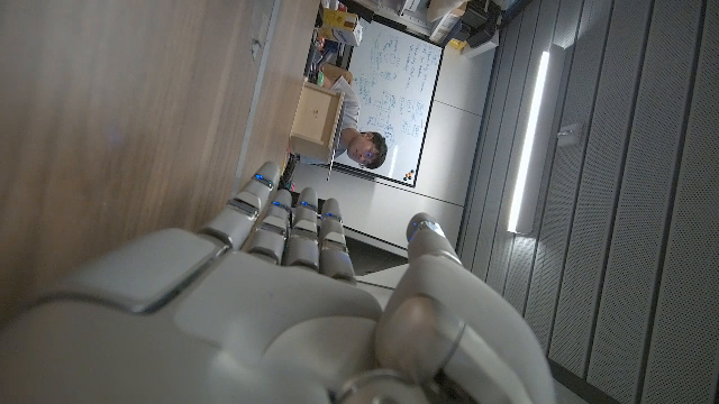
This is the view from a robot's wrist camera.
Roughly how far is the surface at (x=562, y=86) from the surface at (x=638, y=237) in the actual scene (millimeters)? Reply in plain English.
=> The distance separating the surface at (x=562, y=86) and the surface at (x=638, y=237) is roughly 1037 millimeters.
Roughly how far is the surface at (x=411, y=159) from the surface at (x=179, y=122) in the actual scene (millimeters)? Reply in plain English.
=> The distance separating the surface at (x=411, y=159) and the surface at (x=179, y=122) is roughly 2079 millimeters.
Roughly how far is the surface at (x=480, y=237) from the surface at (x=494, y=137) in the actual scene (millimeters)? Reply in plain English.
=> The distance separating the surface at (x=480, y=237) and the surface at (x=494, y=137) is roughly 832 millimeters.
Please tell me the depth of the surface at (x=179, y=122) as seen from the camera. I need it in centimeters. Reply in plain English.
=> The estimated depth of the surface at (x=179, y=122) from the camera is 14.7 centimeters.
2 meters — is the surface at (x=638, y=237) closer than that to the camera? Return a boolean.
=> True
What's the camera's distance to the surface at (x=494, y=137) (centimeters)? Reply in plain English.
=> The surface at (x=494, y=137) appears at a camera distance of 220.8 centimeters.
